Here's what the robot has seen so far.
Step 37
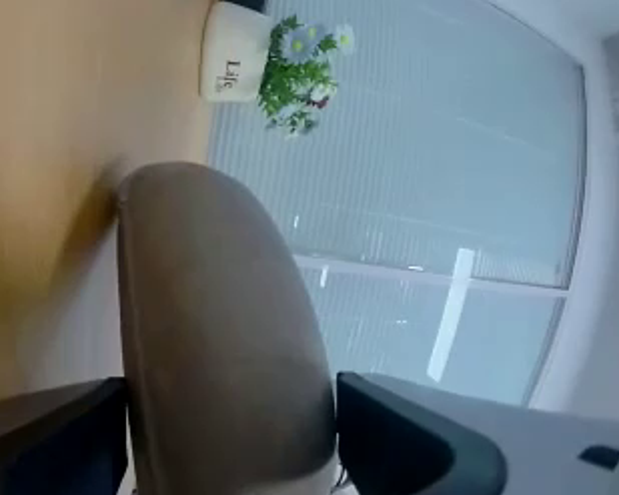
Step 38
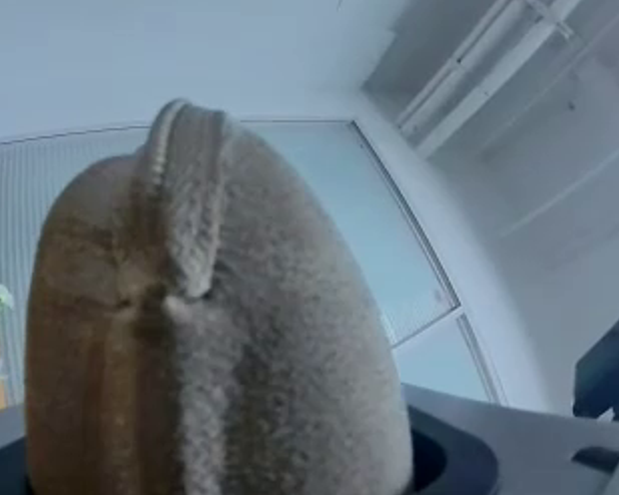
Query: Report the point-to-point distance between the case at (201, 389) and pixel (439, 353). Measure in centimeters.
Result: approximately 135.3cm
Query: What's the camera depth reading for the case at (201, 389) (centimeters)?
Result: approximately 5.3cm
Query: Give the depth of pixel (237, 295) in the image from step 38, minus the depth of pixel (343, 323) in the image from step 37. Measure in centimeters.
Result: -91.1cm
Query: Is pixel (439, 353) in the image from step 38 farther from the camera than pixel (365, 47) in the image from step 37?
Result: yes
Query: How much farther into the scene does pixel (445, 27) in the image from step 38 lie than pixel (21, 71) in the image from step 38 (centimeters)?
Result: approximately 102.3cm
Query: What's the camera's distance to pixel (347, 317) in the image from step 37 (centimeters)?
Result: approximately 97.1cm
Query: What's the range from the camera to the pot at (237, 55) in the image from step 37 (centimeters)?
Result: approximately 30.6cm
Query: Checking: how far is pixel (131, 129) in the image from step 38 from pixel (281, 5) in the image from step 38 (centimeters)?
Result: approximately 83.8cm
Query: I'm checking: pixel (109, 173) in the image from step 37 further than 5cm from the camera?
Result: yes
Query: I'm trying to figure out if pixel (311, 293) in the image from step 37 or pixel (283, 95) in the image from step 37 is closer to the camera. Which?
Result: pixel (283, 95) in the image from step 37
